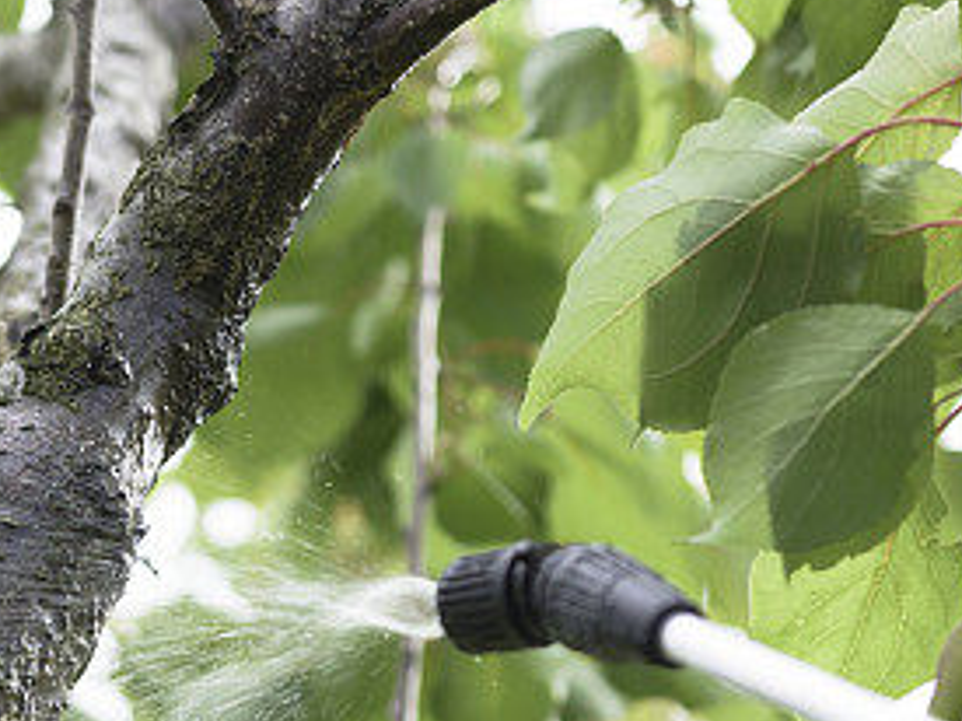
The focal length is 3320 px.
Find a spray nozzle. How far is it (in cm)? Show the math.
Pixel: (557, 603)
Endpoints: (435, 593), (694, 607)
Size in pixels = sqrt((694 - 435)^2 + (607 - 593)^2) = 259 px
Real size ≈ 5.6 cm
Depth = focal length * real size / size in pixels = 3320 * 5.6 / 259 = 71.8 cm
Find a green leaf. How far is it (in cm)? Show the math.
Pixel: (729, 222)
Endpoints: (522, 407), (956, 22)
Size in pixels = sqrt((956 - 522)^2 + (407 - 22)^2) = 580 px
Real size ≈ 12.3 cm
Depth = focal length * real size / size in pixels = 3320 * 12.3 / 580 = 70.4 cm
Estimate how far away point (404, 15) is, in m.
0.72
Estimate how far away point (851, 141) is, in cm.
70.0
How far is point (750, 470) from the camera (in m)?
0.67
